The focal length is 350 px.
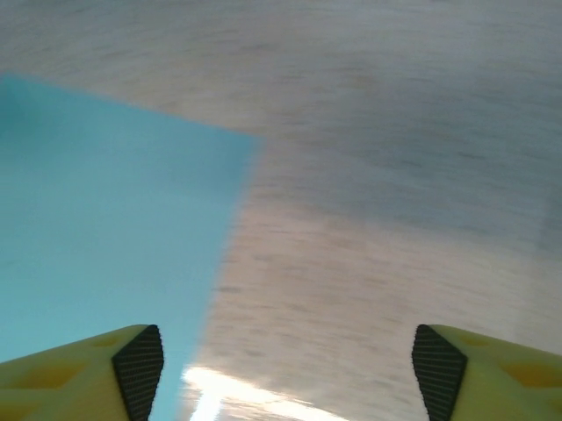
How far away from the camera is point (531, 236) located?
17.4 cm

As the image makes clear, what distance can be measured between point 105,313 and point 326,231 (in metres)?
0.14

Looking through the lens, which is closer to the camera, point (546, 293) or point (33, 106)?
point (546, 293)

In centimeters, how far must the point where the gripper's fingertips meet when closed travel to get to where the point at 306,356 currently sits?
10.6

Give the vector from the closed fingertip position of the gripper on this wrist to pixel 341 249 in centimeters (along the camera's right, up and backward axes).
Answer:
(3.1, 1.5, -9.6)

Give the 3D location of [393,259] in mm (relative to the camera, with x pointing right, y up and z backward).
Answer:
(60, -24, -184)

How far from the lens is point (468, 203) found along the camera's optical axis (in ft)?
0.59

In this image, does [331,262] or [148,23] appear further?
[148,23]

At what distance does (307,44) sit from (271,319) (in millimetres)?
159

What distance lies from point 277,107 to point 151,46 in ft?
0.30

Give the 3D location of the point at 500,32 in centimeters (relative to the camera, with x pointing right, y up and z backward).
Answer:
(11.6, 9.7, -18.1)

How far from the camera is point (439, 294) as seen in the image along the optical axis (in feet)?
0.59

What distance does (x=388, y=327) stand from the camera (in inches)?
7.19

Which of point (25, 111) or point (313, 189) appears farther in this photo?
point (25, 111)

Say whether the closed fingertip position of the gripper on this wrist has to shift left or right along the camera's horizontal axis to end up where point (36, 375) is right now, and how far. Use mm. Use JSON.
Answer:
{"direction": "left", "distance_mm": 50}

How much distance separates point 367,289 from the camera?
18.6cm

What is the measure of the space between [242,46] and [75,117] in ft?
0.39

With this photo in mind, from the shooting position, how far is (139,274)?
8.18 inches

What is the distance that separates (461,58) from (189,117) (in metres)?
0.16

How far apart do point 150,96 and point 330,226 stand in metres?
0.14

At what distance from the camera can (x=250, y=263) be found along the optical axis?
7.75 inches

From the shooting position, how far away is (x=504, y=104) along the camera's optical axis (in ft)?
0.59

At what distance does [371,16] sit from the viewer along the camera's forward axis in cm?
19.3

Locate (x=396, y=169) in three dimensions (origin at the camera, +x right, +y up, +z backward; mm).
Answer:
(62, 24, -186)

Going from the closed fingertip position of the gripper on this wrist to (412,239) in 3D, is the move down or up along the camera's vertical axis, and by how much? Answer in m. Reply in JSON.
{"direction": "up", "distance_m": 0.021}
